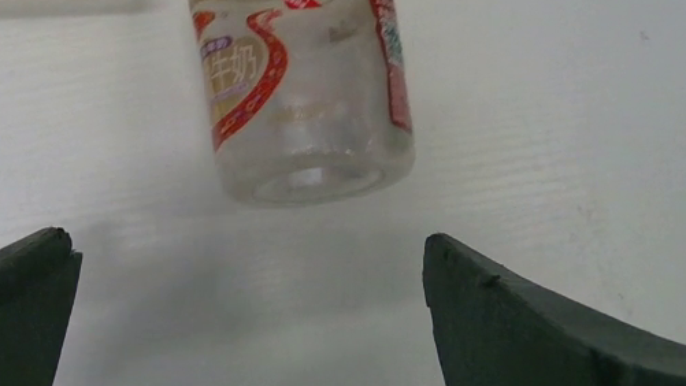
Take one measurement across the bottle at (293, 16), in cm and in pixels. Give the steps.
Physical span ≈ 5.7 cm
Opposite edges: (195, 33), (393, 0)
Span in the image = √((393 - 195)² + (33 - 0)²) = 201 px
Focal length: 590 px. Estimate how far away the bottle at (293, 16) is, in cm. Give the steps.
Distance from the camera = focal length · physical span / span in the image = 590 · 5.7 / 201 = 16.7 cm
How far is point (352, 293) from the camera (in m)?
0.207
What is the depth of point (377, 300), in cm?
20.8
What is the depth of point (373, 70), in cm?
15.6
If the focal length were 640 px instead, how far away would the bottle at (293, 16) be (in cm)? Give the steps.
Distance from the camera = focal length · physical span / span in the image = 640 · 5.7 / 201 = 18.1 cm
